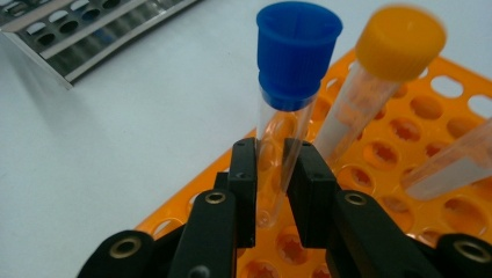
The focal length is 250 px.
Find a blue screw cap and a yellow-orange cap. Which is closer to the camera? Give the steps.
Blue screw cap: pixel (294, 81), depth: about 4.4 cm
Yellow-orange cap: pixel (389, 70), depth: about 6.8 cm
Comparison: 4.4 < 6.8
Closer to the camera: blue screw cap
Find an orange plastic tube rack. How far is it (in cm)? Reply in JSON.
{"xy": [400, 133], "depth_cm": 14.6}
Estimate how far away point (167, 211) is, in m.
0.132
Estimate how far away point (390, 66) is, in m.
0.067
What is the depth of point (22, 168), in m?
0.217
